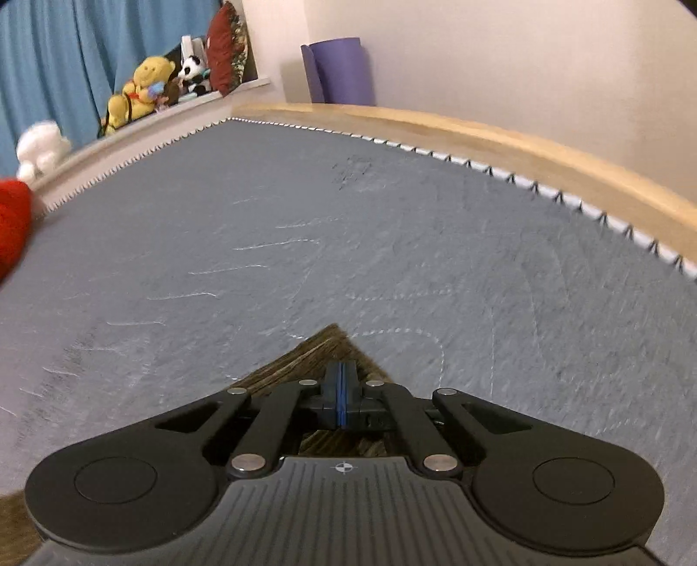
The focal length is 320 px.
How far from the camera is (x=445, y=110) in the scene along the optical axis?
0.762 m

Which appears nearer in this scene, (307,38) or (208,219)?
(208,219)

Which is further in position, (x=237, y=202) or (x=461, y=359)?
(x=237, y=202)

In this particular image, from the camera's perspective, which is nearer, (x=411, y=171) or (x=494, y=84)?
(x=411, y=171)

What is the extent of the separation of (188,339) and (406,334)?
16.4 centimetres

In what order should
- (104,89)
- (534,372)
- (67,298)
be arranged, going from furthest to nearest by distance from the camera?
(104,89), (67,298), (534,372)

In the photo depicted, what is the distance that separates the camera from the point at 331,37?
0.931 metres

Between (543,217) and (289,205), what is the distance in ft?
0.952

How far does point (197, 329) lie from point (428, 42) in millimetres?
889

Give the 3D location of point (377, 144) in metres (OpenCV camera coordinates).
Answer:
(0.052, -0.259, 0.527)

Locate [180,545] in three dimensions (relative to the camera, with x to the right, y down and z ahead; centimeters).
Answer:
(-2.5, 3.8, 3.4)

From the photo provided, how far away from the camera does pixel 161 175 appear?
672 millimetres

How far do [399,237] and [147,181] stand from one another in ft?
2.251

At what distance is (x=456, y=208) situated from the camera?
0.324 meters

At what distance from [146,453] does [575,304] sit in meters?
0.259

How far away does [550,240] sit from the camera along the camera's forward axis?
26.1cm

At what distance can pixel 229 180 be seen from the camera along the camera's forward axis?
509 mm

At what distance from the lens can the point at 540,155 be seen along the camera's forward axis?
12.46 inches

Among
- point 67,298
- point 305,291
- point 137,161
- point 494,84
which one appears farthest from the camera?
point 137,161

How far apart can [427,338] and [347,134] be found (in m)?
0.524

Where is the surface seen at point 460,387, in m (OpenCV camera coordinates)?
(0.064, 0.053, 0.172)

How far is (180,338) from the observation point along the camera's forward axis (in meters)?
0.234

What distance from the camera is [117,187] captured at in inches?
27.87
